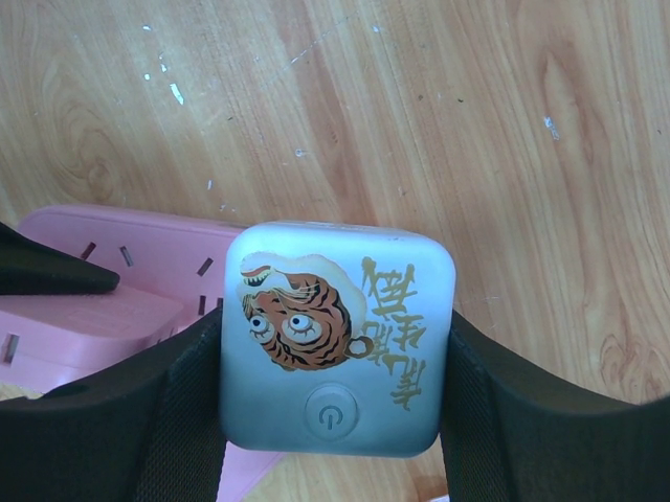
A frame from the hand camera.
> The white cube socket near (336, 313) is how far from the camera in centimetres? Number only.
10.8
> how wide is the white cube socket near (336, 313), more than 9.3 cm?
nope
